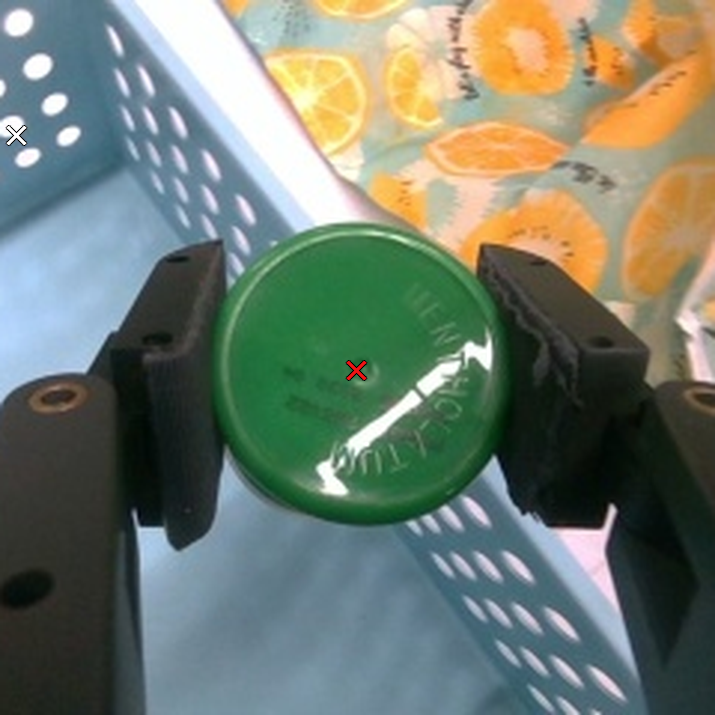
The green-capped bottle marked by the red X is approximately four centimetres in width.
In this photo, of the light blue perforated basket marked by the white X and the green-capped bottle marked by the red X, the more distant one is the light blue perforated basket.
